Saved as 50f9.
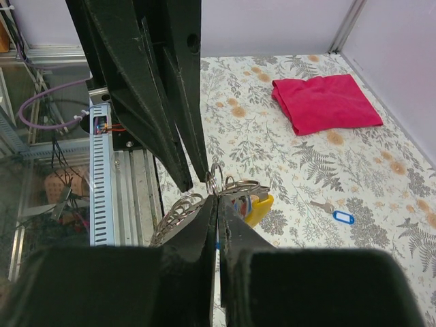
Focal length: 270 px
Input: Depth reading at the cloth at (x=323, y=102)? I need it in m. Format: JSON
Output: {"answer_m": 0.72}
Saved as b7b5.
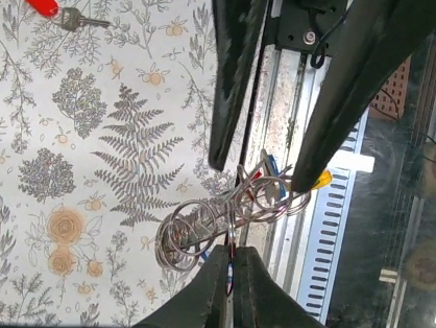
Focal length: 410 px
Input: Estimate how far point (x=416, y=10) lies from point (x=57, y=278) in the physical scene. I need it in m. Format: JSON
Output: {"answer_m": 0.46}
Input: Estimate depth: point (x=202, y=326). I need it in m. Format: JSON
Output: {"answer_m": 0.07}
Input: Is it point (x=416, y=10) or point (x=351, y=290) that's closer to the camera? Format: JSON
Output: {"answer": "point (x=416, y=10)"}
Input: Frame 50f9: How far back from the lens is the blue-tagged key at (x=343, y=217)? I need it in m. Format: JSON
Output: {"answer_m": 0.57}
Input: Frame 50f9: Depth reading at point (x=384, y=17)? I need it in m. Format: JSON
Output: {"answer_m": 0.80}
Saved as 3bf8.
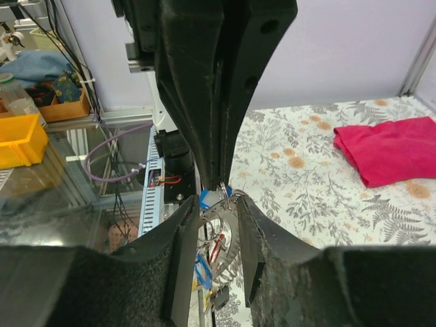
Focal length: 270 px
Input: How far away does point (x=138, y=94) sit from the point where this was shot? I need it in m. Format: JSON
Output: {"answer_m": 0.82}
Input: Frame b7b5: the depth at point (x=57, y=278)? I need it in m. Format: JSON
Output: {"answer_m": 0.46}
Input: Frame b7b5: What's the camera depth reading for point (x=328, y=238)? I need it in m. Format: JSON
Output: {"answer_m": 0.46}
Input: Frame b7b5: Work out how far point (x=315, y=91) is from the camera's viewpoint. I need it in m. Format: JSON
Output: {"answer_m": 0.46}
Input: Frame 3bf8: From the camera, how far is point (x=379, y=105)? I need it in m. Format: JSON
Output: {"answer_m": 0.82}
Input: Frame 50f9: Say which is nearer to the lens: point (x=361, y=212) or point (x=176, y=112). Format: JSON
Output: {"answer": "point (x=176, y=112)"}
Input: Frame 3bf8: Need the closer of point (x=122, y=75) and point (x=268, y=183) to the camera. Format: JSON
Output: {"answer": "point (x=268, y=183)"}
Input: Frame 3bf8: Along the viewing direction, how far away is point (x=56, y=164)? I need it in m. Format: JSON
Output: {"answer_m": 0.67}
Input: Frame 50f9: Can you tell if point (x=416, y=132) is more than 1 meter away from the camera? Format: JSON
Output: {"answer": false}
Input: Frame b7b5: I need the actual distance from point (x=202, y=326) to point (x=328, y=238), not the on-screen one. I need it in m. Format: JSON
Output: {"answer_m": 0.41}
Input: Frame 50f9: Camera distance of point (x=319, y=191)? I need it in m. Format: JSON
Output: {"answer_m": 0.60}
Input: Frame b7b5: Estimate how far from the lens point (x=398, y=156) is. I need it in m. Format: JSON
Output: {"answer_m": 0.46}
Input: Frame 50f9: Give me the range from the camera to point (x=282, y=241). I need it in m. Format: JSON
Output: {"answer_m": 0.52}
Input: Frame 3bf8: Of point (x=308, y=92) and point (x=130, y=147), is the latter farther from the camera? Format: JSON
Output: {"answer": false}
